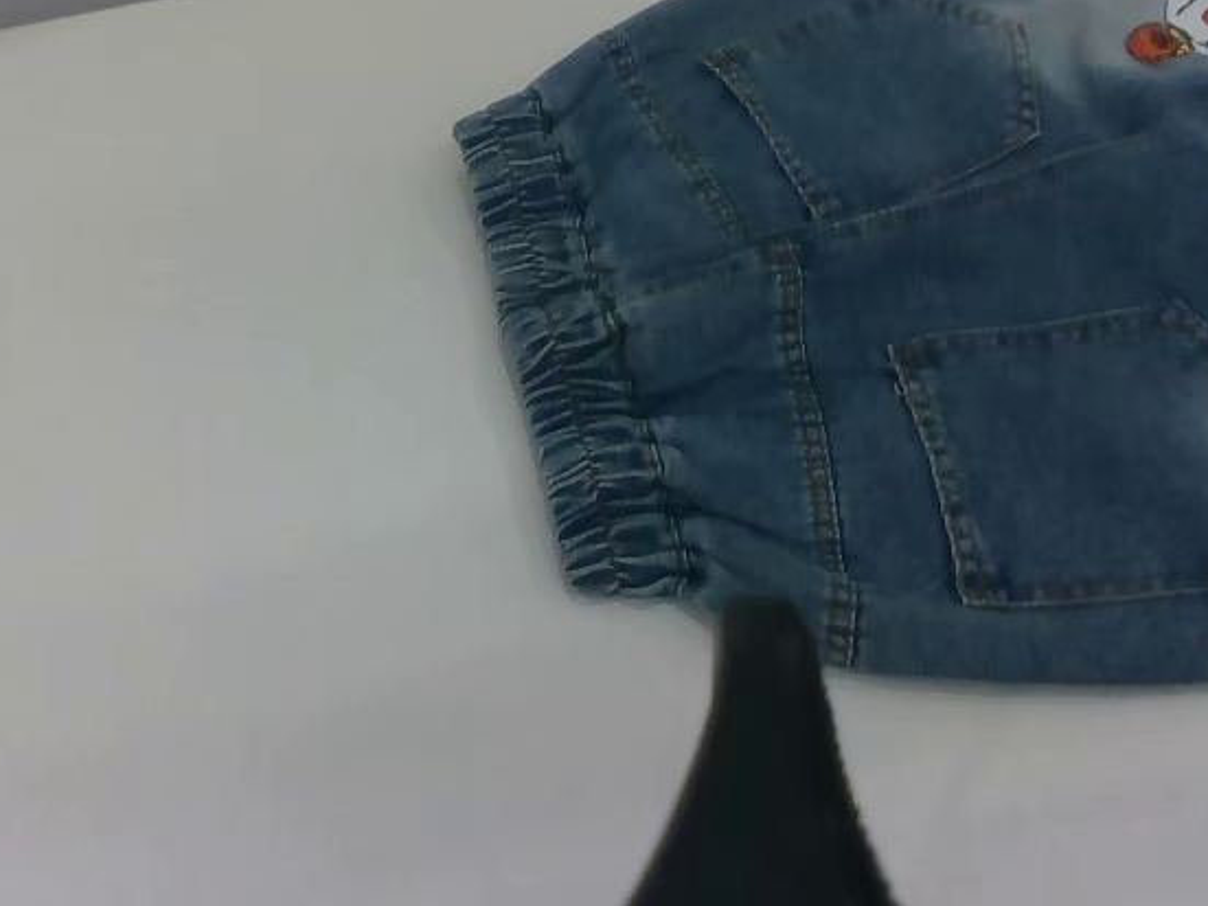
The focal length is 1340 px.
### What distance separates the waistband at (x=573, y=380) from the camera (meters)?
About 0.519 metres.

### Tell me how wide the waistband at (x=573, y=380) is. (in meters)
About 0.045 metres.

